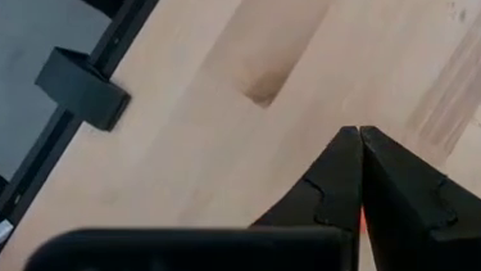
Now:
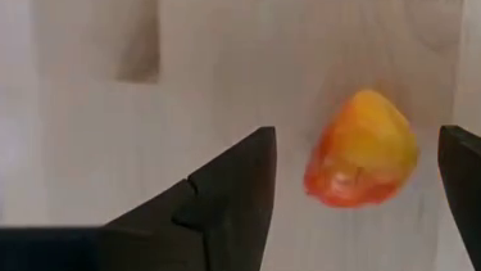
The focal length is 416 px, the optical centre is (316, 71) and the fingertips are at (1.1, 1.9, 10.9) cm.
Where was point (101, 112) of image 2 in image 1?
[223, 106]
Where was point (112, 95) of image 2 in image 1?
[235, 101]
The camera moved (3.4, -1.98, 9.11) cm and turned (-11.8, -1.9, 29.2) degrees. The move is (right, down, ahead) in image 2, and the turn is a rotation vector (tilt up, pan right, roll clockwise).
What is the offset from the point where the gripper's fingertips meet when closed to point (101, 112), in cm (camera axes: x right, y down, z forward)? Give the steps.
Match in image 1: (223, 106)
Lens distortion: small
Corrected for the turn = (223, 106) rotated by (11.8, 1.9, -29.2) degrees = (245, 61)
Parallax in x = 245 - 101 = 144 px
Pixels from centre = 245 - 316 = -71 px
Depth = (focal length · move right - pixels from centre · move ahead) / parallax = (416 · 3.4 - (-71) · 9.11) / 144 = (1414.4 - (-646.81)) / 144 = 2061.21 / 144 = 14.3 cm
Right of the camera = (x - centre x) · depth / focal length = (101 - 316) · 14.3 / 416 = -7.4 cm
Down from the camera = (y - centre y) · depth / focal length = (112 - 71) · 14.3 / 416 = 1.4 cm
From the fingertips = (right, down, depth) - fingertips = (-7.4, 1.4, 14.3) - (1.1, 1.9, 10.9) = (-8.5, -0.5, 3.4) cm
Between the fingers? no
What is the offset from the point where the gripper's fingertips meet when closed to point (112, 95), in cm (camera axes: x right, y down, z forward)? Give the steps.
Match in image 1: (235, 101)
Lens distortion: small
Corrected for the turn = (235, 101) rotated by (11.8, 1.9, -29.2) degrees = (252, 51)
Parallax in x = 252 - 112 = 140 px
Pixels from centre = 252 - 316 = -64 px
Depth = (focal length · move right - pixels from centre · move ahead) / parallax = (416 · 3.4 - (-64) · 9.11) / 140 = (1414.4 - (-583.04)) / 140 = 1997.44 / 140 = 14.3 cm
Right of the camera = (x - centre x) · depth / focal length = (112 - 316) · 14.3 / 416 = -7.0 cm
Down from the camera = (y - centre y) · depth / focal length = (95 - 71) · 14.3 / 416 = 0.8 cm
From the fingertips = (right, down, depth) - fingertips = (-7.0, 0.8, 14.3) - (1.1, 1.9, 10.9) = (-8.1, -1.1, 3.4) cm
Between the fingers? no
